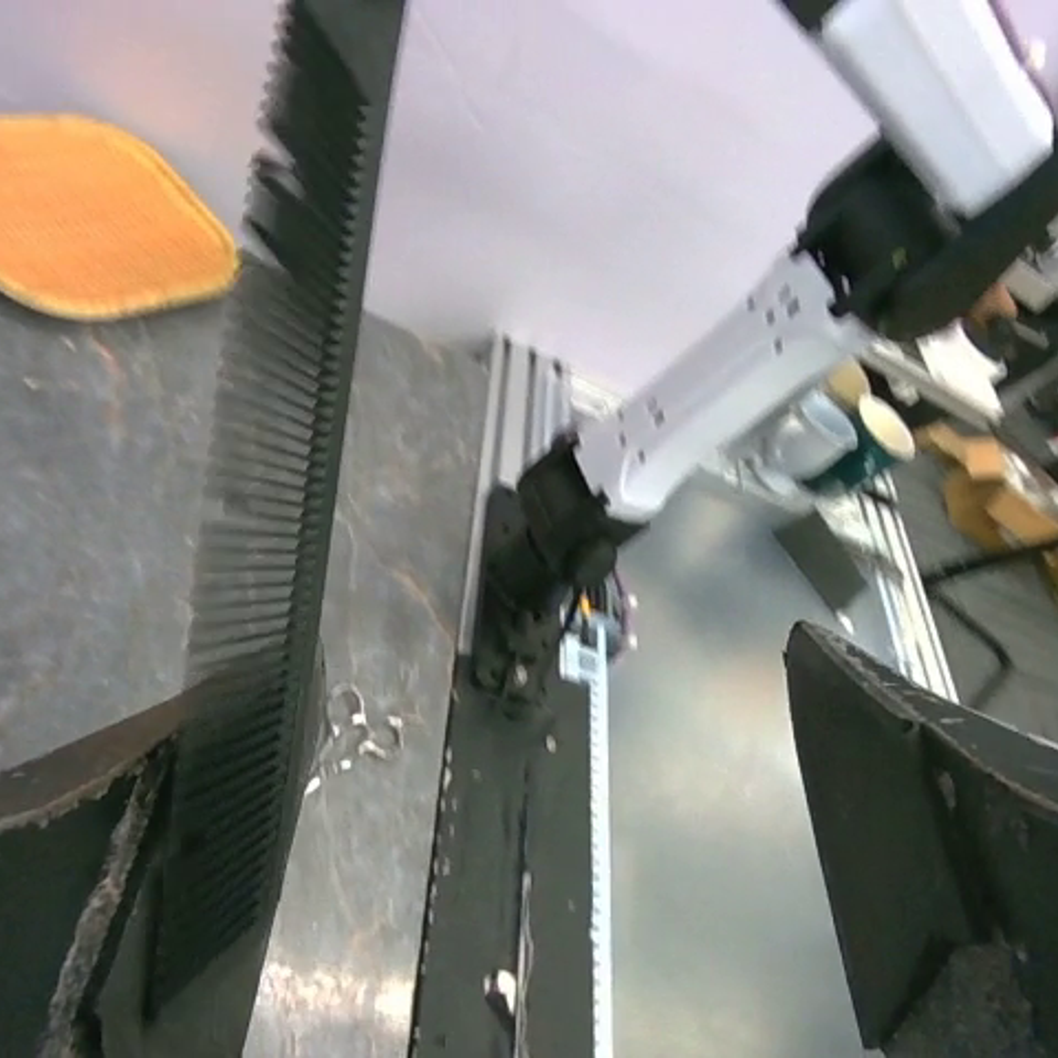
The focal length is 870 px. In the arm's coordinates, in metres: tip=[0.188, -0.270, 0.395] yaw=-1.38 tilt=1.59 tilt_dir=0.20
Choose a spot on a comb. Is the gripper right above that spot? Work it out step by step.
Comb: pixel (289, 353)
Going straight down, the gripper lands at: (170, 1039)
Gap right in the image: about -0.056 m, ignoring height (the point only appears right of the landing spot because of the viewpoint)
Gap up in the image: about -0.001 m
Image right, in the arm's axes = (cos(yaw), sin(yaw)) = (cos(-1.38), sin(-1.38)) = (0.190, -0.982)
Image up, in the arm's axes = (-sin(yaw), cos(yaw)) = (0.982, 0.190)
Move = gap right * image right + gap up * image up = -0.056 * (0.190, -0.982) + (-0.001) * (0.982, 0.190) = (-0.012, 0.055) m
New position = tip + move = (0.188, -0.270) + (-0.012, 0.055) = (0.176, -0.215) m
Length of the move = sqrt((-0.012)^2 + 0.055^2) = 0.056 m
Lined up (within 0.02 m)? 0.056 >= 0.02, so no
